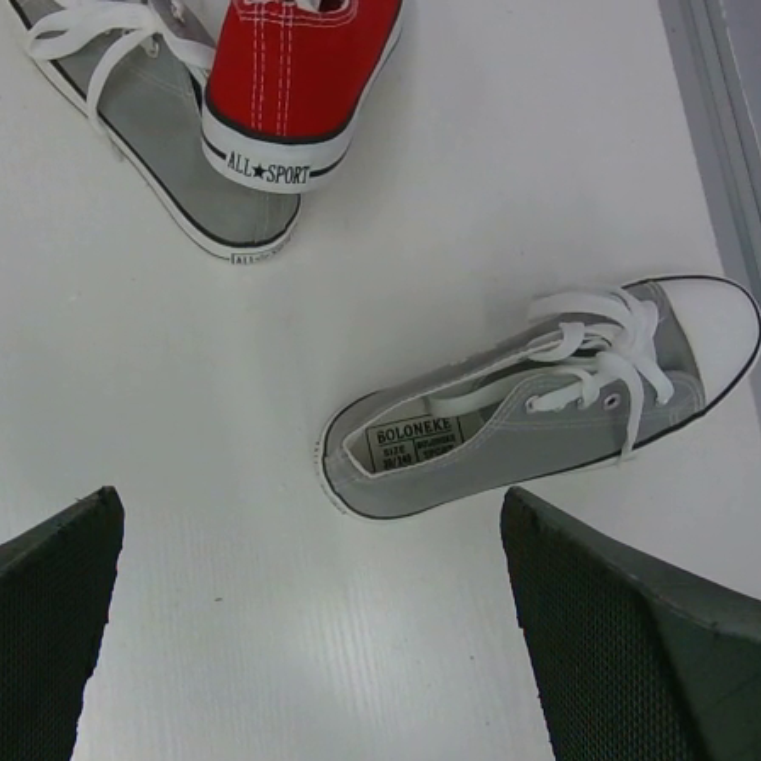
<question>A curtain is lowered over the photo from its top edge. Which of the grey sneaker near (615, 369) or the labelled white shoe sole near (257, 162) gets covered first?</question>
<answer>The labelled white shoe sole</answer>
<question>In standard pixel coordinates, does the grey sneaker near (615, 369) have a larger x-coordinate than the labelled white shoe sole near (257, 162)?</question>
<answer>Yes</answer>
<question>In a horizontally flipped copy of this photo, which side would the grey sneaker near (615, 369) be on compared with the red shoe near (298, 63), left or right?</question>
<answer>Left</answer>
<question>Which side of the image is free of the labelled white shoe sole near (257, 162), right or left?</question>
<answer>Right</answer>
